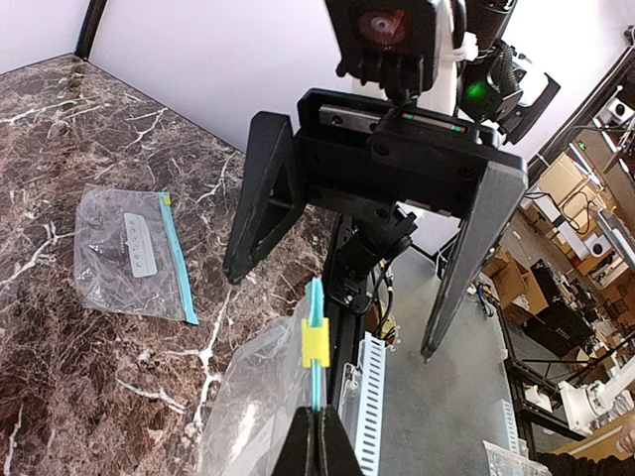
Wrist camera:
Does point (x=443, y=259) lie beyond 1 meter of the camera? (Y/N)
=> N
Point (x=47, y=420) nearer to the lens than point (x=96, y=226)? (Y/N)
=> Y
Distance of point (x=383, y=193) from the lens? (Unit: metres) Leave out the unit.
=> 0.181
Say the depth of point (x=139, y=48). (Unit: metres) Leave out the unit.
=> 0.615
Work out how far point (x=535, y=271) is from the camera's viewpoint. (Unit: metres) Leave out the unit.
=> 3.159
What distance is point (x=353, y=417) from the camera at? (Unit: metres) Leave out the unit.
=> 0.375
